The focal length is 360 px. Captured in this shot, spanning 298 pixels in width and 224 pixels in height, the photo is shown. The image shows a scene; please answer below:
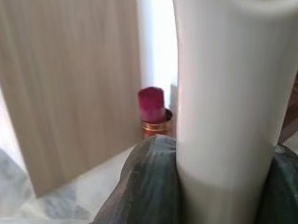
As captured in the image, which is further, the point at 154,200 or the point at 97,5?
the point at 97,5

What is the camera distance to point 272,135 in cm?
6.9

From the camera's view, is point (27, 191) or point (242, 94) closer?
point (242, 94)

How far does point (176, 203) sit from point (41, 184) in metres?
1.171

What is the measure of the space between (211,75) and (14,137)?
1.081m

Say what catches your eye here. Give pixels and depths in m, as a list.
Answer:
- broom [234, 50]: 0.059 m

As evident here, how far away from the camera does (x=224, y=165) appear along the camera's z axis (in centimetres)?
6.9

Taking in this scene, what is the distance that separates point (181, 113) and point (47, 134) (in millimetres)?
1091

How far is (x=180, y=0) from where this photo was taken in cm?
6.1

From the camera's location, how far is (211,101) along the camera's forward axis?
6.4 cm

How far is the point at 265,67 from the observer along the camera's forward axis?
0.060 metres

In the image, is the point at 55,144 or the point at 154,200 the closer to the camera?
the point at 154,200

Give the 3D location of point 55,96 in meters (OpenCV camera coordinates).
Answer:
(-0.270, -0.042, 1.085)

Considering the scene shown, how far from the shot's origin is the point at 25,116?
1046 mm

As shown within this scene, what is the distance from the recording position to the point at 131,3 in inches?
44.96

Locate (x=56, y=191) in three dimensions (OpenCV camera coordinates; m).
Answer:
(-0.302, 0.263, 1.207)

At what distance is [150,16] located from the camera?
3.687 feet

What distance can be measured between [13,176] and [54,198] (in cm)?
19.7
